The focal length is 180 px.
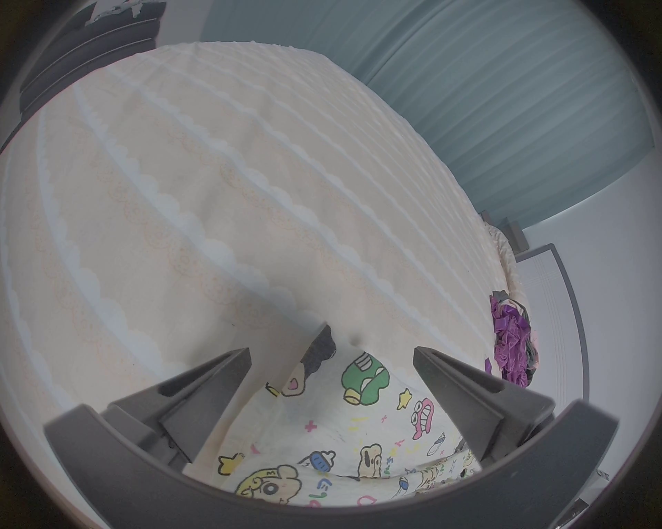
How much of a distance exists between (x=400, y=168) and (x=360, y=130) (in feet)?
0.398

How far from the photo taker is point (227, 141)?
0.469 ft

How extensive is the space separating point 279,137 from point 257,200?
108 millimetres

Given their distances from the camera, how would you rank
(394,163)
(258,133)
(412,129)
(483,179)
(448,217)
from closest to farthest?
(258,133)
(394,163)
(448,217)
(412,129)
(483,179)

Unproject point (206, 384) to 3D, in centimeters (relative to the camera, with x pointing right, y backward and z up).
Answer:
(-4.6, -5.1, -4.5)

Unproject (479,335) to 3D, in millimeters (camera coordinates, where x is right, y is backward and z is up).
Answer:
(344, -319, -163)

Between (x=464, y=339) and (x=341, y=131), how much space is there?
1.438ft

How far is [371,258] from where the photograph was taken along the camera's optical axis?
19.4cm

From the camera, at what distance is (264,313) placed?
0.116 m

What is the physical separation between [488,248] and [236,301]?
104.8cm

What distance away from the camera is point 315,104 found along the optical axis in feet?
0.888

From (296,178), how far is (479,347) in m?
0.472

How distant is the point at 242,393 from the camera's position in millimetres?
90

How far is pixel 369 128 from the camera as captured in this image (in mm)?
361

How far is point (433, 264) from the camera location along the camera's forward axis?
0.277 m

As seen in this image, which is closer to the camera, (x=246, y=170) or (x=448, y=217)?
(x=246, y=170)

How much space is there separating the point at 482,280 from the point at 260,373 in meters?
0.640

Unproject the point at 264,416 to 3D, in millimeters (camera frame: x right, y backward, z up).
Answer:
(-43, -91, -99)

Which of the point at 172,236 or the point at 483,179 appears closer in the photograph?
the point at 172,236

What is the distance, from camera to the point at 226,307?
104 millimetres

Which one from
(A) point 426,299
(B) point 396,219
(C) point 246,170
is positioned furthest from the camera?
(B) point 396,219

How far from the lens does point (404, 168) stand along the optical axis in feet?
1.225

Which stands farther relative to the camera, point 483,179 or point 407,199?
point 483,179
